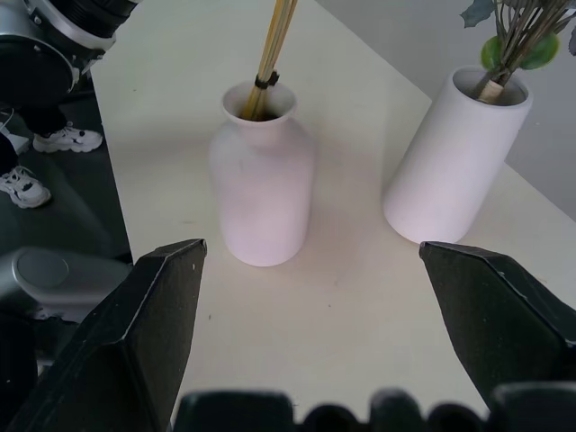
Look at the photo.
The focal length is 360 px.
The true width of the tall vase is 66 mm.
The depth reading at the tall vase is 253 mm.
